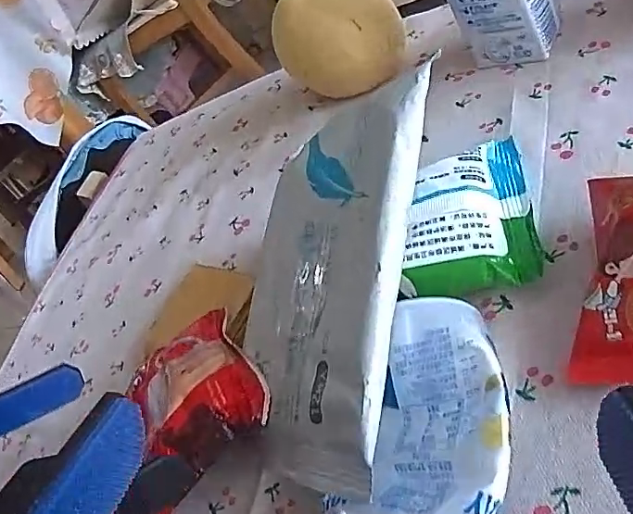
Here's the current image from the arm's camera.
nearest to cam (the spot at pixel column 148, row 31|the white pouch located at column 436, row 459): The white pouch located at column 436, row 459.
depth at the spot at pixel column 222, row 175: 15.0 inches.
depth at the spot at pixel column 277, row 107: 15.9 inches.
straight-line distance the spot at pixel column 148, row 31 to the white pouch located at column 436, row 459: 57.8 inches.
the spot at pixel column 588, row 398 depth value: 6.0 inches.
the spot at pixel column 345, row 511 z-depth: 6.1 inches.
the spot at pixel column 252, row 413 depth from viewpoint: 7.6 inches.
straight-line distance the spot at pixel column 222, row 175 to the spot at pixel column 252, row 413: 8.7 inches.
